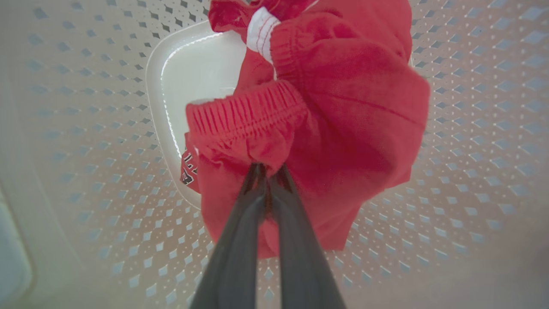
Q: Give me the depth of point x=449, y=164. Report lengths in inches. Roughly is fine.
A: around 8 inches
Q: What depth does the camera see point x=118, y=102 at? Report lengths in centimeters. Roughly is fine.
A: around 15 centimeters
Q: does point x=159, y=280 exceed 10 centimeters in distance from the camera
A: yes
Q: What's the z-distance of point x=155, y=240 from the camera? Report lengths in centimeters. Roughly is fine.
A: around 16 centimeters
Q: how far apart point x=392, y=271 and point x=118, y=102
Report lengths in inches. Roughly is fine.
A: around 9 inches
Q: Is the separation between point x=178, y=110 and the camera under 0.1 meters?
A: no
